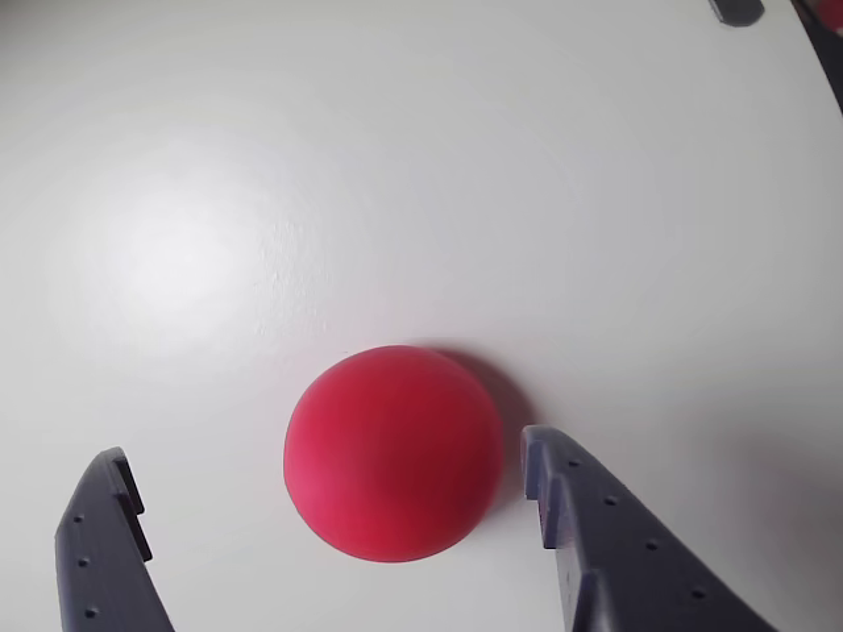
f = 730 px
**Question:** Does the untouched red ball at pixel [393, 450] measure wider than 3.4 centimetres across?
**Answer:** yep

